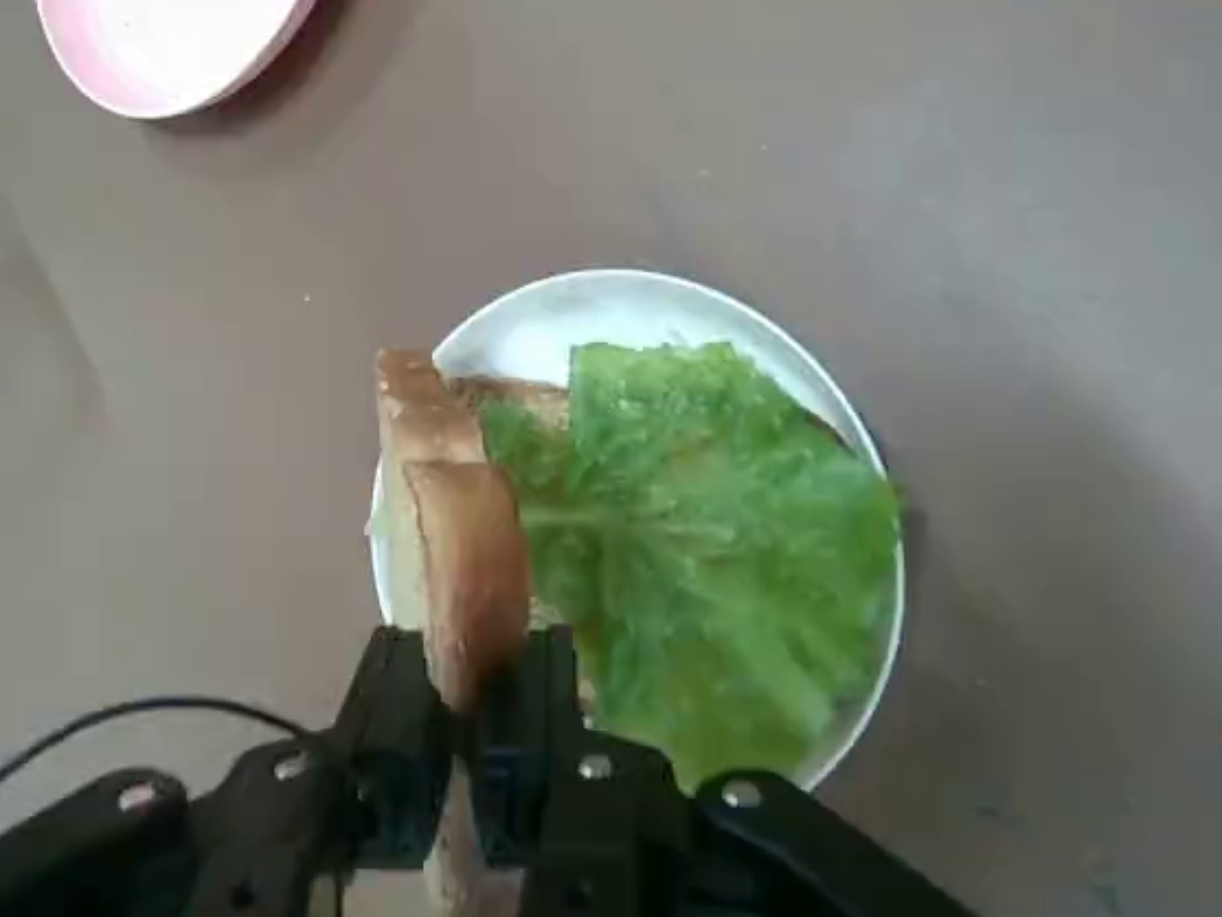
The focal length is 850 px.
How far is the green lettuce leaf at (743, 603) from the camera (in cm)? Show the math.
Real size ≈ 12.9 cm
Edge pixels: (623, 348), (812, 747)
Size in the image = sqrt((812 - 623)^2 + (747 - 348)^2) = 441 px
Depth = focal length * real size / size in the image = 850 * 12.9 / 441 = 24.9 cm
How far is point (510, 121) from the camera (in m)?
0.31
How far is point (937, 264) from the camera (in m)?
0.24
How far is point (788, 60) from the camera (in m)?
0.26
